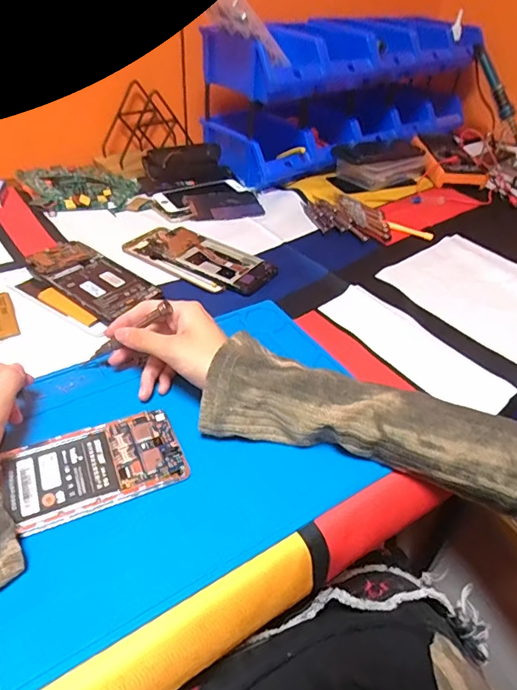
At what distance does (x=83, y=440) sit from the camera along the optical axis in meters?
0.36

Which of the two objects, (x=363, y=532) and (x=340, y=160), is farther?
(x=340, y=160)

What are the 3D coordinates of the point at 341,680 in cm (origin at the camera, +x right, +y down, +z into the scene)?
(5.4, 21.6, 30.4)

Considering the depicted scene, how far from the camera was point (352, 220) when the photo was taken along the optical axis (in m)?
0.67

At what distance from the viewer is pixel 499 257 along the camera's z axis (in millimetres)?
609

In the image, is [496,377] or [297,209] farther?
[297,209]

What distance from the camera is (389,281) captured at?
1.868ft

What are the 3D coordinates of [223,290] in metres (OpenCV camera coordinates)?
(-0.039, -0.061, 0.527)

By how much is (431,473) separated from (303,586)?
120mm

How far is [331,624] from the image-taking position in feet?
1.13

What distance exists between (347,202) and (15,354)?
0.51 meters

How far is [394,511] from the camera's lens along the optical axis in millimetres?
352

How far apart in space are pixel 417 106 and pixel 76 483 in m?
0.94

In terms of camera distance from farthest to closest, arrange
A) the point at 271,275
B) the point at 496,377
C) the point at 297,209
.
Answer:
the point at 297,209 → the point at 271,275 → the point at 496,377

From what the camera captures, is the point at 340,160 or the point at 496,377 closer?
the point at 496,377

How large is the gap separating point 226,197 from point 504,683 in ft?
3.31

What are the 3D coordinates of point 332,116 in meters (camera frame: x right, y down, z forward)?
(0.128, -0.392, 0.810)

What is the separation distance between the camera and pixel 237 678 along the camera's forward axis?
0.32m

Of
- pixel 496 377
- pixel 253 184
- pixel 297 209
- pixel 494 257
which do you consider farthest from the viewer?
pixel 253 184

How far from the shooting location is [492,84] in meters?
0.88

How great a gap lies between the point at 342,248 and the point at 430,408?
0.32 metres

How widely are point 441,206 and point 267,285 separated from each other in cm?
37.4

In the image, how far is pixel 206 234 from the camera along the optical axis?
23.93 inches
